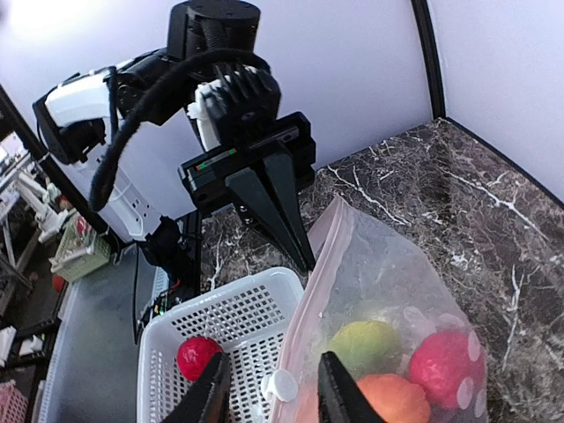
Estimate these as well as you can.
Depth comparison between the zipper at (313, 291) and the spot at pixel (300, 146): which is farther?
the spot at pixel (300, 146)
Depth estimate for the white slider at (280, 386), please. Give it in mm. No need to be exact. Write numbers in words.
one hundred twenty-one millimetres
Would you say the spot at pixel (354, 38) is behind the spot at pixel (284, 189), depth-wise, from the camera's view? (Y/N)
Y
What's the z-distance of the spot at pixel (85, 115) from the camera? Give it in mm. No need to be exact. Write numbers in words.
three hundred twenty-six millimetres
